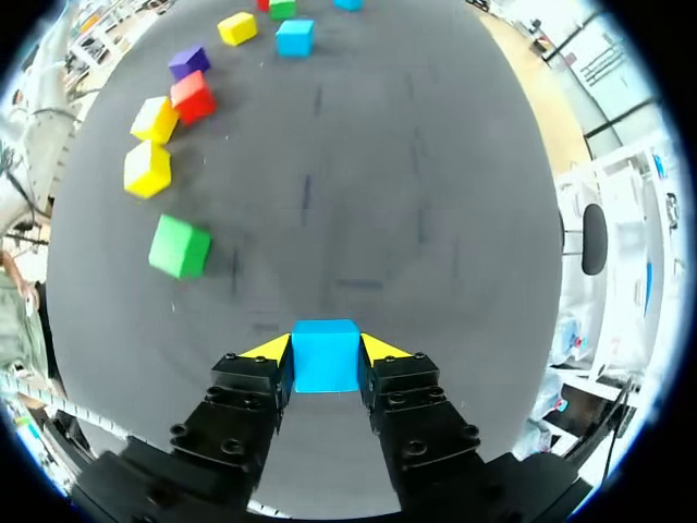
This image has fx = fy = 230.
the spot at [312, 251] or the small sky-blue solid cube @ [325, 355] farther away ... spot at [312, 251]
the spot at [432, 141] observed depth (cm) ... 16.4
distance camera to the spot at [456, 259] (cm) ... 15.9
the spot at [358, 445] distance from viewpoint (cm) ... 14.5
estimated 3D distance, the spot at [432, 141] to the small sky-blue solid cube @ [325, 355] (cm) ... 17.8
